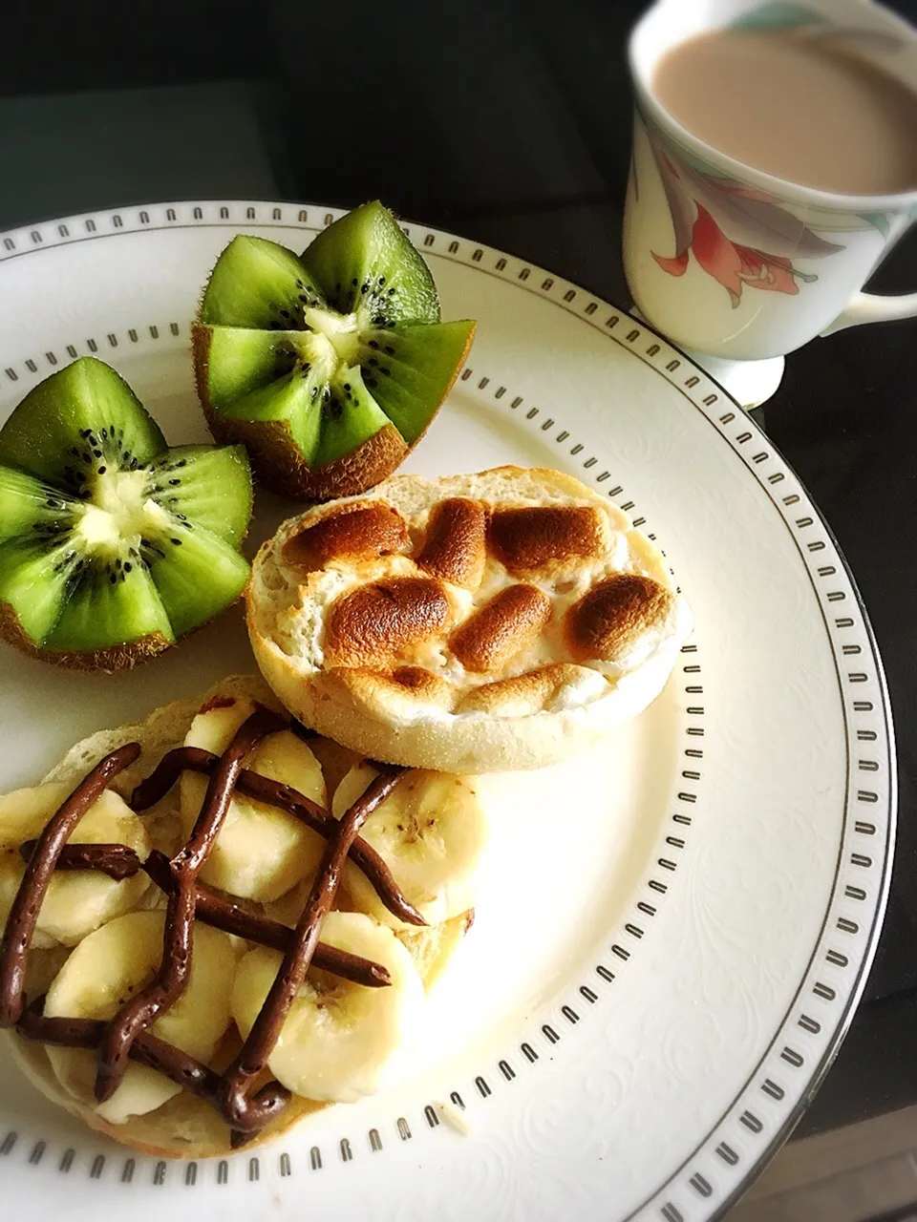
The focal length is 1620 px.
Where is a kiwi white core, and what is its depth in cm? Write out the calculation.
Position in the image: (118, 511)
Opposite edges: (79, 539), (148, 483)
Size in pixels = √((148 - 79)² + (539 - 483)²) = 89 px
Physical size ≈ 1.7 cm
Depth = focal length · physical size / size in pixels = 1620 · 1.7 / 89 = 30.9 cm
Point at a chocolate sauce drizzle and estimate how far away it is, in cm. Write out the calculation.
Position in the image: (214, 907)
Opposite edges: (27, 841), (390, 980)
Size in pixels = √((390 - 27)² + (980 - 841)²) = 389 px
Physical size ≈ 6.8 cm
Depth = focal length · physical size / size in pixels = 1620 · 6.8 / 389 = 28.3 cm
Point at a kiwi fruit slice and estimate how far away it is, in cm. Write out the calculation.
Position in the image: (326, 353)
Opposite edges: (276, 490), (379, 204)
Size in pixels = √((379 - 276)² + (490 - 204)²) = 304 px
Physical size ≈ 6.4 cm
Depth = focal length · physical size / size in pixels = 1620 · 6.4 / 304 = 34.1 cm
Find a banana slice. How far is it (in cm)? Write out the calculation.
Position in the image: (252, 824)
Opposite edges: (235, 702), (271, 897)
Size in pixels = √((271 - 235)² + (897 - 702)²) = 198 px
Physical size ≈ 3.6 cm
Depth = focal length · physical size / size in pixels = 1620 · 3.6 / 198 = 29.5 cm
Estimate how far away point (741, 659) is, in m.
0.34
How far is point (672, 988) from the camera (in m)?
0.30
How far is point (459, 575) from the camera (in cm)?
31.8
